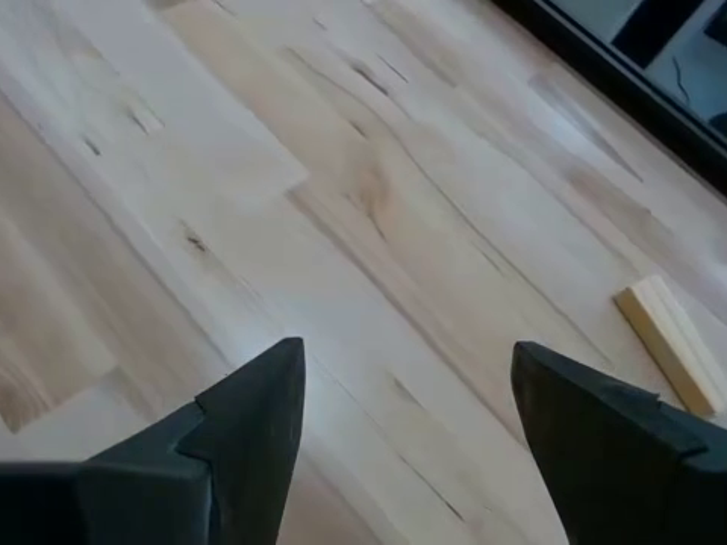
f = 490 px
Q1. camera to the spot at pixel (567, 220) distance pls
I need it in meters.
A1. Approximately 0.29 m.

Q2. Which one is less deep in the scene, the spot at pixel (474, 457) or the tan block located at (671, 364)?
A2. The spot at pixel (474, 457).

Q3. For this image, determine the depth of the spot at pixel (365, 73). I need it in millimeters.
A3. Approximately 317 mm.

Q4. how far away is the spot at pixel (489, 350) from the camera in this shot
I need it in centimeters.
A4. Approximately 24 cm.

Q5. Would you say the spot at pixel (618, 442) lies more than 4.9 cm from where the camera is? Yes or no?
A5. Yes.

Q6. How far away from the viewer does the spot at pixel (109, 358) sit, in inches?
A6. Approximately 8 in.

